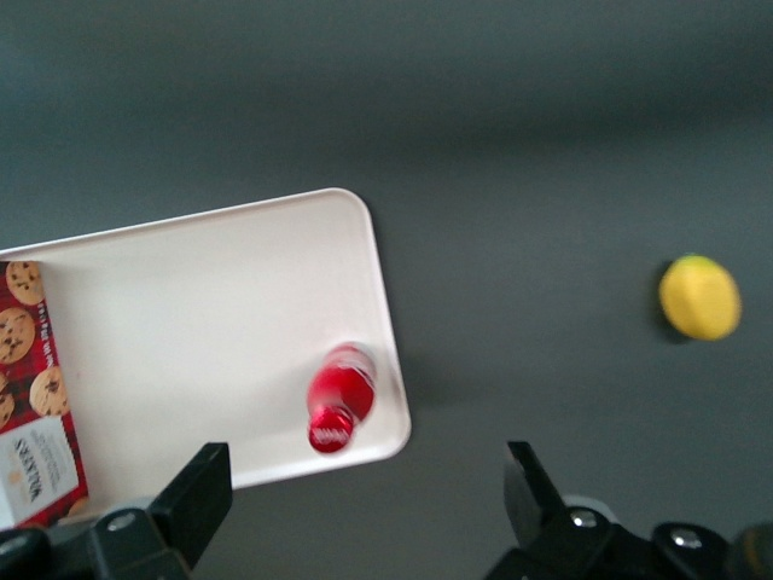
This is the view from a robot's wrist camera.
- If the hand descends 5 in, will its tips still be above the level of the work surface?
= yes
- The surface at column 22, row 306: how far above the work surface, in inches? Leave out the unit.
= 1.3
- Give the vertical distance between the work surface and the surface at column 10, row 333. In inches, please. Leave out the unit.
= 2.0
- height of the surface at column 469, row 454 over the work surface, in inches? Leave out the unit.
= 0.0
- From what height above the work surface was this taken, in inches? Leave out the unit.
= 18.0
